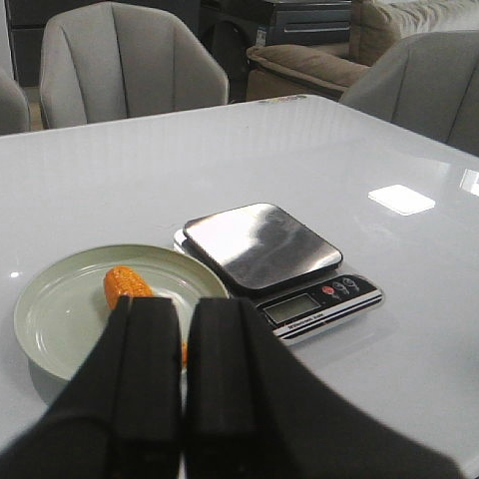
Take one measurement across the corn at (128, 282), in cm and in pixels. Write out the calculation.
True span ≈ 3.8 cm
Opposite edges: (103, 291), (142, 278)
Span in pixels = √((142 − 103)² + (291 − 278)²) = 41 px
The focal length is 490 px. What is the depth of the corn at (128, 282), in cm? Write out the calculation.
Depth = focal length × true span ÷ span in pixels = 490 × 3.8 ÷ 41 = 45.4 cm
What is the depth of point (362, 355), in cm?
45.6
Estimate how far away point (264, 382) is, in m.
0.08
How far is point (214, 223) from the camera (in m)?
0.57
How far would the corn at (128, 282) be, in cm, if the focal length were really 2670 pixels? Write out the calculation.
Depth = focal length × true span ÷ span in pixels = 2670 × 3.8 ÷ 41 = 247.5 cm
